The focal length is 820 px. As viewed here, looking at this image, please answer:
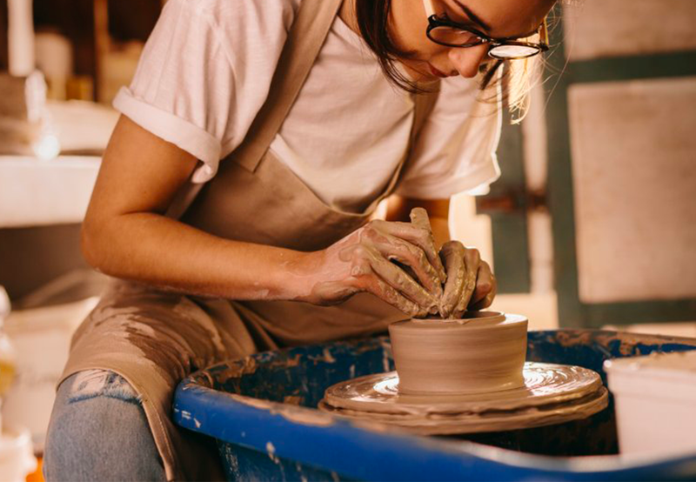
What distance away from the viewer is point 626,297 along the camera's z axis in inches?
109

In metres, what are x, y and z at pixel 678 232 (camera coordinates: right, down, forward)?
(1.09, -0.03, 2.73)

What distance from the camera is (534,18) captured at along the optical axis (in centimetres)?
110

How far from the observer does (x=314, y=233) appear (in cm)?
137

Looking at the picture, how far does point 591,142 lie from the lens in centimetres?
276

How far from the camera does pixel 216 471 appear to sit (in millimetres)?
1095

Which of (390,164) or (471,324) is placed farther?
(390,164)

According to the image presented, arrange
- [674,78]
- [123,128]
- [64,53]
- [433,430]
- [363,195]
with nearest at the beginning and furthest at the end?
1. [433,430]
2. [123,128]
3. [363,195]
4. [674,78]
5. [64,53]

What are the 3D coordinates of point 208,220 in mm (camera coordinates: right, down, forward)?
(-227, -33, 1338)

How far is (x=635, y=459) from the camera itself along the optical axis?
56 cm

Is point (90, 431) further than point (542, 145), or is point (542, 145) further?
point (542, 145)

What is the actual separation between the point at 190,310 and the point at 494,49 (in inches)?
23.4

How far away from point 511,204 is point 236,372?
1.93 meters

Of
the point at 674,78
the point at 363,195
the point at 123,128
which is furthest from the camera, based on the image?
the point at 674,78

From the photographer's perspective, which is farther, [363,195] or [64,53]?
[64,53]

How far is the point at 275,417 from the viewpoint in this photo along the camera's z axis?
2.64 feet

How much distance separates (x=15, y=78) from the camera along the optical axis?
2830 mm

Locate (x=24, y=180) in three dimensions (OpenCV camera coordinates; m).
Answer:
(-1.11, -0.21, 2.83)

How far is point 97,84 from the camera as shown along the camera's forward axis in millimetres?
3666

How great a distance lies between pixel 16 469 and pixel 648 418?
5.44ft

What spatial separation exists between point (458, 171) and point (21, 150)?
1843 millimetres

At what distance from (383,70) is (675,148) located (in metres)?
1.82

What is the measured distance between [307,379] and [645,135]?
1854 mm
